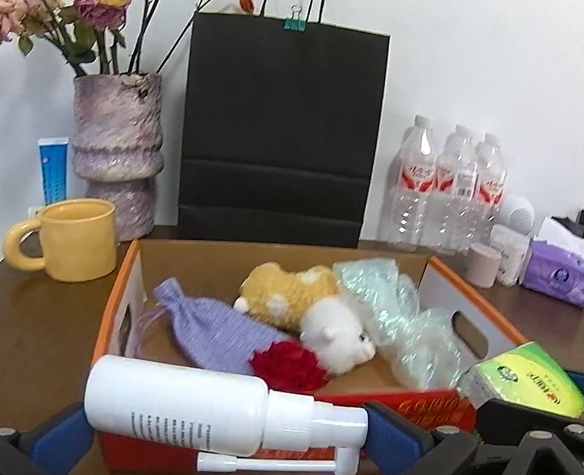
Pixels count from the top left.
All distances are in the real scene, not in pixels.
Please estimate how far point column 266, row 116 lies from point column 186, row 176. Around 13.1 cm
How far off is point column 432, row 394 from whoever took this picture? Around 24.6 cm
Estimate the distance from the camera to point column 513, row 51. Around 66.3 cm
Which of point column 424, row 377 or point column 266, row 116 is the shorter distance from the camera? Point column 424, row 377
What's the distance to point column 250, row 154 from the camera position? Around 55.2 cm
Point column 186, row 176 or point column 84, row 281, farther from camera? Point column 186, row 176
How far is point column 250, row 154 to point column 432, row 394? Around 39.3 cm
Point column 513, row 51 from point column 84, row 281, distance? Around 79.4 cm
